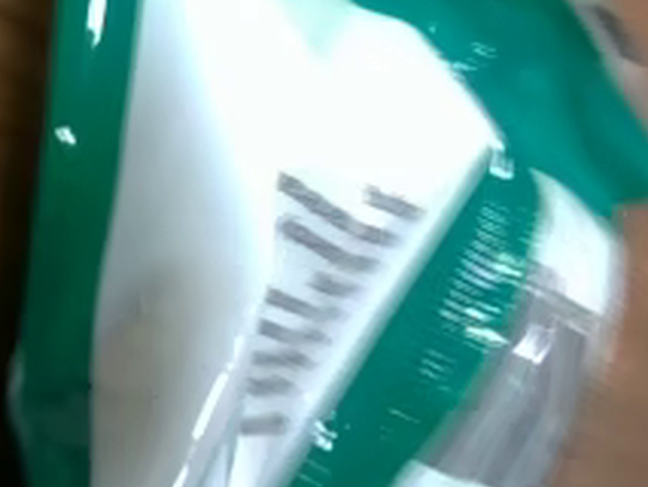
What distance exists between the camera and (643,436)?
11.94 inches

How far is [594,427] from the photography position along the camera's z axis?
265mm

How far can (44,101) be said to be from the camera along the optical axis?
9.8 centimetres

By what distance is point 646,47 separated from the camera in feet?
0.814

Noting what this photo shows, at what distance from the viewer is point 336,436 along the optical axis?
0.452 feet

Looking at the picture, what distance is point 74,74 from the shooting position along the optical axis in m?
0.094

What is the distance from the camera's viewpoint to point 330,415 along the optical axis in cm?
13.6

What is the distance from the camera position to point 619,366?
27.3 centimetres

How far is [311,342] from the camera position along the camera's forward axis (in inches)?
5.10
